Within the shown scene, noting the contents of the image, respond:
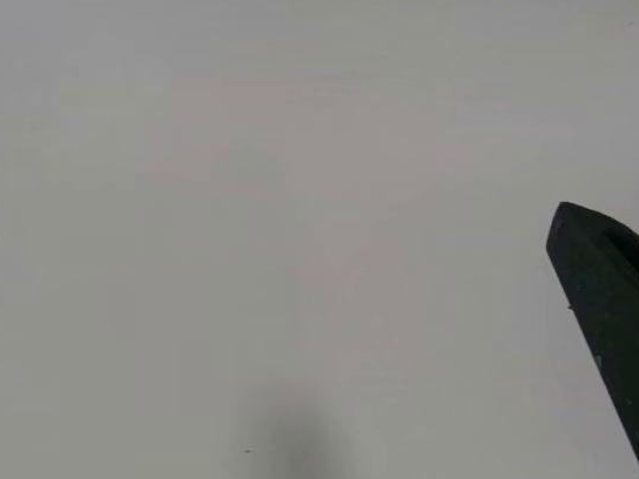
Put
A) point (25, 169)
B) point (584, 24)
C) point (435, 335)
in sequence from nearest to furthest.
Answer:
point (435, 335)
point (25, 169)
point (584, 24)

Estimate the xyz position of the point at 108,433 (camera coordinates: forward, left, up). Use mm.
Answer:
(200, 57, -53)

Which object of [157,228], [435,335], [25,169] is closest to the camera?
[435,335]

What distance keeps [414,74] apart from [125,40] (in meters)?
0.13

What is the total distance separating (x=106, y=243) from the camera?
251mm

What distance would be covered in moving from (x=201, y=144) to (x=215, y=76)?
0.05 meters

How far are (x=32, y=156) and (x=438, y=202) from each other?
15.4 centimetres

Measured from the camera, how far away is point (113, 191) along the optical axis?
0.27 meters

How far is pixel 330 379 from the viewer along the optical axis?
0.704ft

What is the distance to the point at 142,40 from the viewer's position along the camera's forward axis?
344 mm

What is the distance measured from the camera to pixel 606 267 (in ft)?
0.36

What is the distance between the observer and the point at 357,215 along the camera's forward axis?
261 mm

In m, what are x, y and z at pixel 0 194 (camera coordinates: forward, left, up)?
(0.268, 0.119, 0.017)

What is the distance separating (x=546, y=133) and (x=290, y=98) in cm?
9.8

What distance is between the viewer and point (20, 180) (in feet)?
0.90

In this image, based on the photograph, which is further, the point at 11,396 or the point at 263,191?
the point at 263,191

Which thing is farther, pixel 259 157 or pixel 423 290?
pixel 259 157

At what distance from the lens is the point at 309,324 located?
8.98 inches

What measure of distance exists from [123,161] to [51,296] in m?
0.07

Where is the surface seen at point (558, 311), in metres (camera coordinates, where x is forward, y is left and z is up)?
(0.234, -0.069, -0.021)

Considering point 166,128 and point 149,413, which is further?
point 166,128

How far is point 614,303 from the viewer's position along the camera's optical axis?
0.11m

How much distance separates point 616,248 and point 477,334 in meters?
0.12
